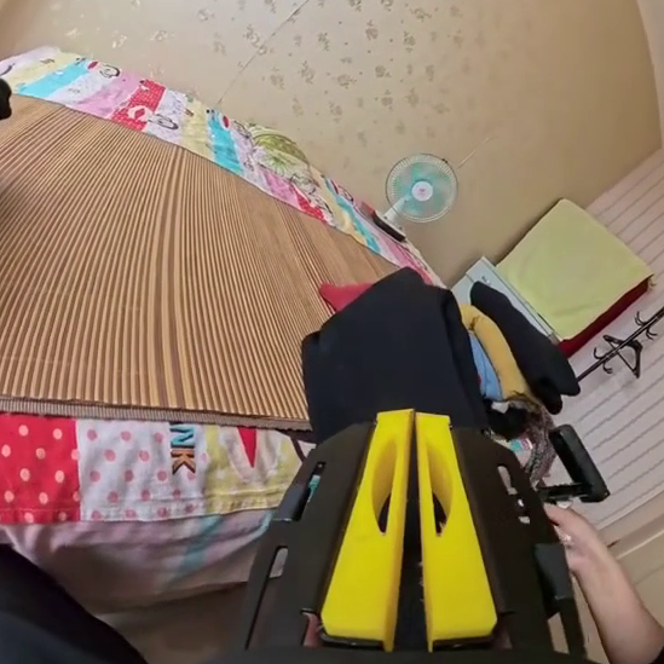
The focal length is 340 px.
Input: What distance separates pixel x=491, y=201 from the camera, in m?
Output: 2.42 m
Input: What distance separates pixel x=346, y=264 from the camera, in m?
Output: 1.12 m
Input: What distance separates pixel x=555, y=144 from the camera, in m?
Output: 2.14 m
Input: What distance separates pixel x=206, y=391 from the camera, in m?
Output: 0.40 m
